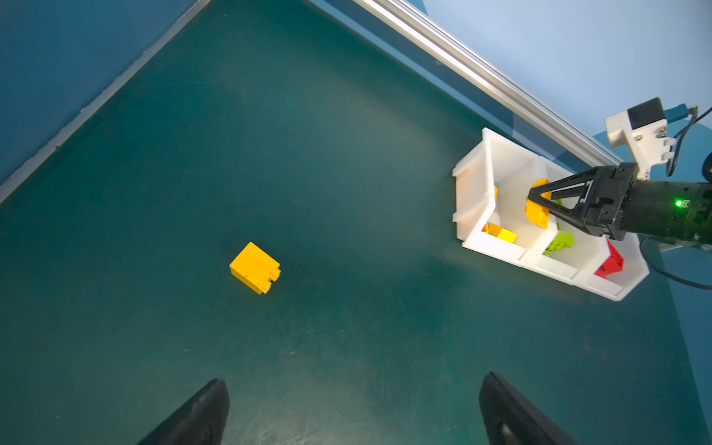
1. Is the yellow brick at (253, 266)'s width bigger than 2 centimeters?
Yes.
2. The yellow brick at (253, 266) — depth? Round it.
25 centimeters.
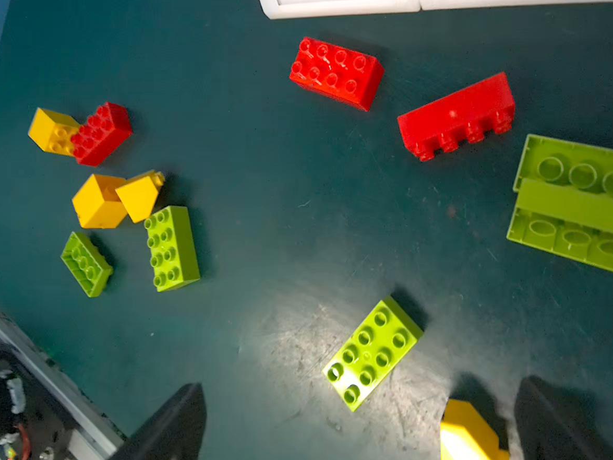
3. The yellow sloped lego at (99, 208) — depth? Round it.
33 centimeters.
